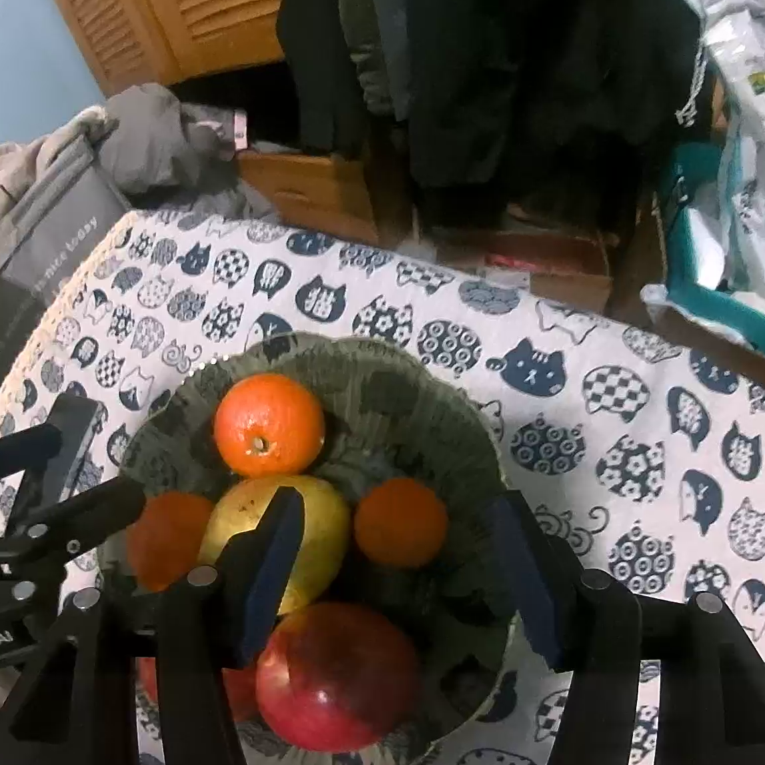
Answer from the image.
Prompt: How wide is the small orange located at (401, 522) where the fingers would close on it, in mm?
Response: I'd put it at 44 mm.

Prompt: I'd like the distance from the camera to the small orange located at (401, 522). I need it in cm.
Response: 18.1 cm or so.

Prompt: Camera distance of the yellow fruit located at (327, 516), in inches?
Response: Its depth is about 7.3 in.

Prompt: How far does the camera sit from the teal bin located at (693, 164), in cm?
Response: Approximately 32.3 cm.

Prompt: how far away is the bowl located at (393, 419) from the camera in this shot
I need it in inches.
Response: 9.7 in from the camera.

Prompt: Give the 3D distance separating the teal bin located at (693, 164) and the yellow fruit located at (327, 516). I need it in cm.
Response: My estimate is 51.1 cm.

